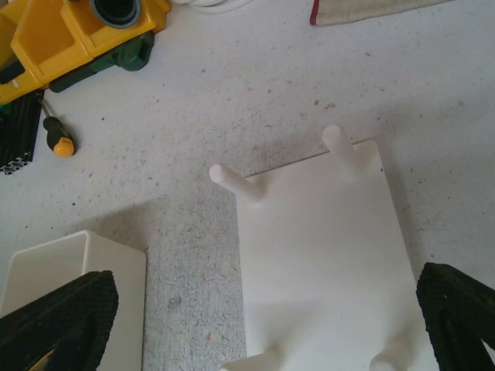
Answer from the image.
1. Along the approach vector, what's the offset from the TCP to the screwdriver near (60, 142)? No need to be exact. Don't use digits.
Thirty-one centimetres
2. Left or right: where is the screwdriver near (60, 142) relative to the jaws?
Left
